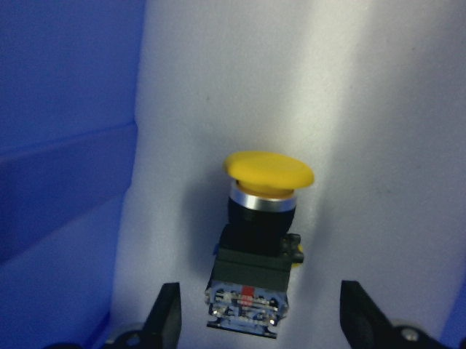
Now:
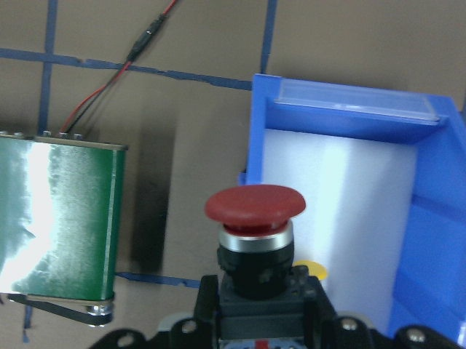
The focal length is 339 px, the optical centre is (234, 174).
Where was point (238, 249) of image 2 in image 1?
moved
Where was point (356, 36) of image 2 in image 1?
out of view
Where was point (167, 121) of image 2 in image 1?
out of view
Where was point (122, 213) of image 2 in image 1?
out of view
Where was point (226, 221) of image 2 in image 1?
moved
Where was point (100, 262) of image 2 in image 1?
out of view
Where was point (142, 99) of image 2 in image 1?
out of view
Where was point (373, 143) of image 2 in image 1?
out of view
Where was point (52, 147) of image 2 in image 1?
out of view
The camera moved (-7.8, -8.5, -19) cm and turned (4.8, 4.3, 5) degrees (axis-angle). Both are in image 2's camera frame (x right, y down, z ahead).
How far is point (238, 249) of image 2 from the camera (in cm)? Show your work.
Same point in image 1: it moved, so can't triangulate
Depth by eye ≈ 13.7 cm
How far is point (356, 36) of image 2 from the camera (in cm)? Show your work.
Same point in image 1: out of view, so can't triangulate
Depth by eye ≈ 37.7 cm
